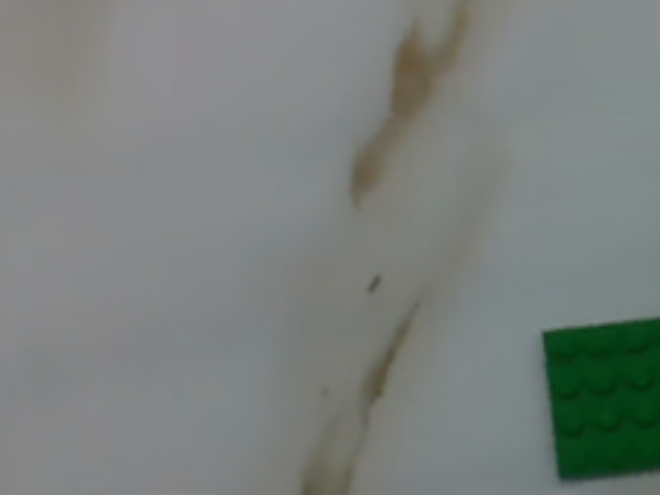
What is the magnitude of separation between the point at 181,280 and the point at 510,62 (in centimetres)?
8.5

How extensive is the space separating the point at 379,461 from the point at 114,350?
61 millimetres

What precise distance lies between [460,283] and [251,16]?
73 mm

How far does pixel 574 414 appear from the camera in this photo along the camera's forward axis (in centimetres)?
27.7

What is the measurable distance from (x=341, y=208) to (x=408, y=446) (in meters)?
0.054

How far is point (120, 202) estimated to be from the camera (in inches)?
11.59

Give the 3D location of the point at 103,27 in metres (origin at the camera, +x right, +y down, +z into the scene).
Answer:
(-0.047, -0.047, 0.297)

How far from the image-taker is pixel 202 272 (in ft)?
0.957

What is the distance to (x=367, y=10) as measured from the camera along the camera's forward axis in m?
0.290

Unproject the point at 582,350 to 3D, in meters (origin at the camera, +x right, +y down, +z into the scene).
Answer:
(0.054, 0.022, 0.278)

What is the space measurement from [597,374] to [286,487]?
0.233 ft

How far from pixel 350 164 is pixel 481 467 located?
7.1 cm

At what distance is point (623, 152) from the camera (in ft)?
0.926

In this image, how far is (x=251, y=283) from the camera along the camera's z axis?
11.43 inches

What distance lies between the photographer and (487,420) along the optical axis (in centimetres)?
28.3

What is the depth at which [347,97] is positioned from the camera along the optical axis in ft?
0.952

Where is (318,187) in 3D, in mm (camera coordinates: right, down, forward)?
(-2, -13, 290)

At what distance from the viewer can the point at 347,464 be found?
0.938 feet
